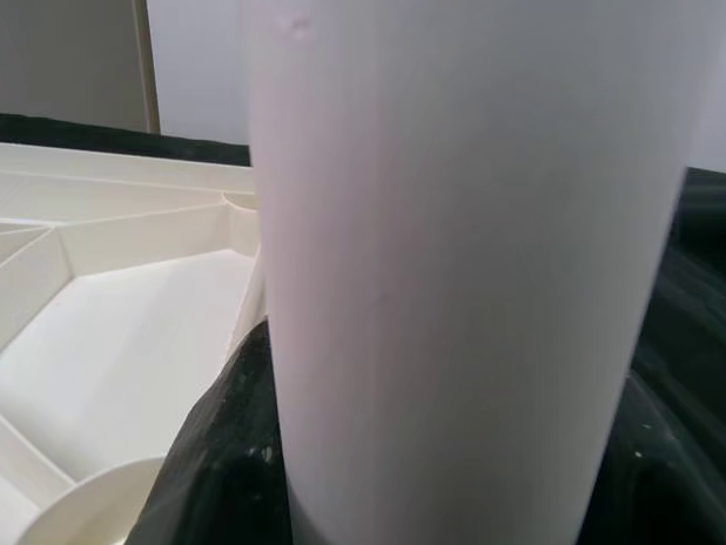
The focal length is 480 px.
1. What distance separates pixel <213, 451> from the camera in inches? Digits only.
2.2
2. Next, the distance between pixel <593, 113> and pixel <213, 451>. Use inches. Digits only.
2.2
3. What depth would a depth sensor at the camera report for pixel <308, 529> in inches? Digits only.
2.4
4. the camera and pixel <640, 428> less than 1 in apart? (yes/no)
No.
